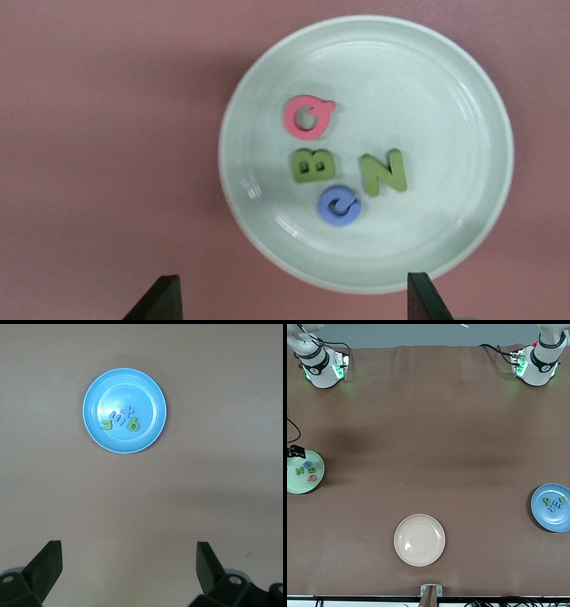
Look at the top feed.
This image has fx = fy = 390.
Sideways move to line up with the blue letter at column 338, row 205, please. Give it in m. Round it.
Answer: My estimate is 0.03 meters right.
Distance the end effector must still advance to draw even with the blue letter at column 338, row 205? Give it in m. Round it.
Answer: Roughly 0.12 meters.
